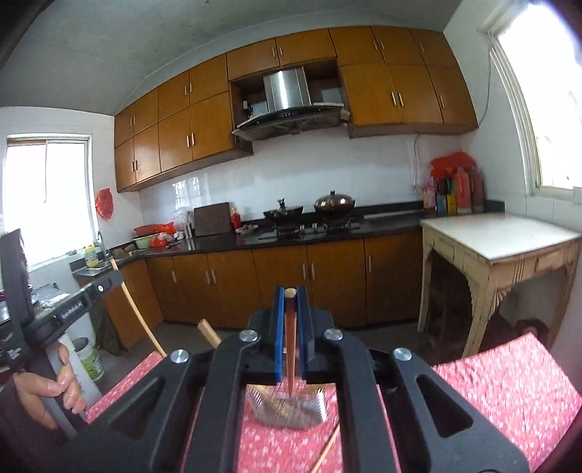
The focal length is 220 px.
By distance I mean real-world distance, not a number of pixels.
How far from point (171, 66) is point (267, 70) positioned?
3.648 ft

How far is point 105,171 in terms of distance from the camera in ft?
5.740

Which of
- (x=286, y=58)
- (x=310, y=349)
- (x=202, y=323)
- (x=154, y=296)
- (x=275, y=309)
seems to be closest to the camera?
(x=310, y=349)

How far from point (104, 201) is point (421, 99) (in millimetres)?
3019

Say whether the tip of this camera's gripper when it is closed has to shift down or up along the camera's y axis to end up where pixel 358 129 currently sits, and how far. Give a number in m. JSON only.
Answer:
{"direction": "up", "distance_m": 0.835}

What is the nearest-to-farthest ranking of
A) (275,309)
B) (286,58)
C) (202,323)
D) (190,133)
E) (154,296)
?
(275,309) < (202,323) < (286,58) < (190,133) < (154,296)

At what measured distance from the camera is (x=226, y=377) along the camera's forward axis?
5.7 cm

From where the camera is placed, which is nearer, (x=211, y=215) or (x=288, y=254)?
(x=288, y=254)

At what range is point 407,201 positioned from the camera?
5.732ft

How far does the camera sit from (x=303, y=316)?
0.304 ft

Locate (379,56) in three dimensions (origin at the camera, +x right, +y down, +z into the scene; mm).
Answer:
(684, -1391, 1190)

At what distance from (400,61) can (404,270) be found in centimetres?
159.0

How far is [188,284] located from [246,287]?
0.536m

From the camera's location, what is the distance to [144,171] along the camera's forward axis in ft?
5.899

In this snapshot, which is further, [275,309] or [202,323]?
[202,323]

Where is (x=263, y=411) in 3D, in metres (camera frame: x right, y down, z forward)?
(-0.057, 0.361, 0.358)

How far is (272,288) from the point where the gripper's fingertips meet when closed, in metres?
1.456

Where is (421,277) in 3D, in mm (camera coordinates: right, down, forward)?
(888, 268, 1316)

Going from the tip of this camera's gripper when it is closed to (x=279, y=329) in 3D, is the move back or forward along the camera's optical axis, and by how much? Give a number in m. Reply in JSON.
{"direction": "back", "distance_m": 0.044}

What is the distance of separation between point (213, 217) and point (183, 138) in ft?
2.640

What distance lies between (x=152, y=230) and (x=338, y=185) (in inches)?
75.46

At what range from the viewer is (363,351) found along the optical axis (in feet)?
0.222

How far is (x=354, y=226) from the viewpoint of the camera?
151.6cm

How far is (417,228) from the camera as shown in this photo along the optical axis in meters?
1.256

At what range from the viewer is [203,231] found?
208.7 cm

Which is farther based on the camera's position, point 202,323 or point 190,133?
point 190,133

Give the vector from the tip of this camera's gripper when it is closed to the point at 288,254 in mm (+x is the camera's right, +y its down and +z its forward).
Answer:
(-13, 77, 1332)
